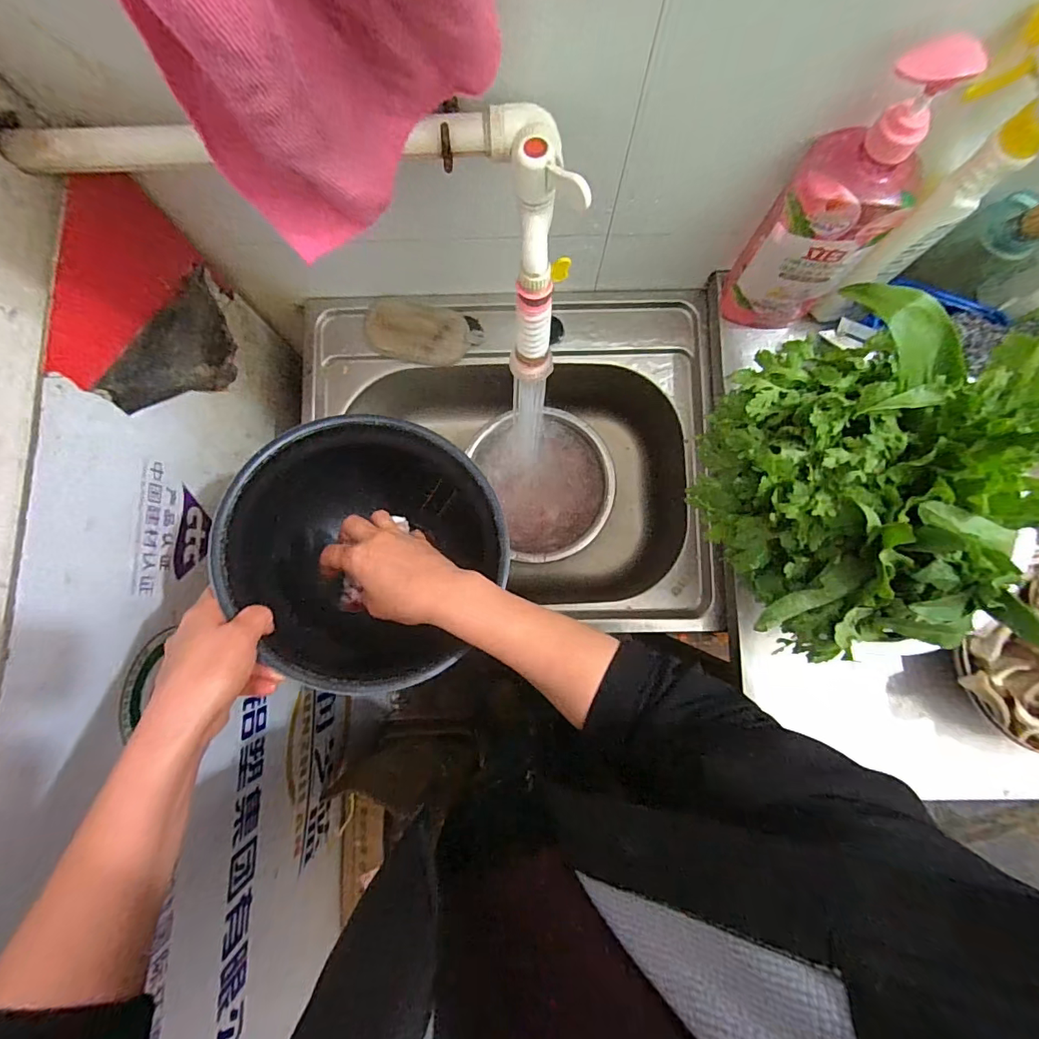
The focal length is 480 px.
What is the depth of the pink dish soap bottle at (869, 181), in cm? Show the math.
Endpoints: (985, 51), (721, 317)
True size ≈ 33.2 cm
Size in pixels = √((985 − 721)² + (317 − 51)²) = 375 px
Distance from the camera = focal length × true size ÷ size in pixels = 480 × 33.2 ÷ 375 = 42.5 cm
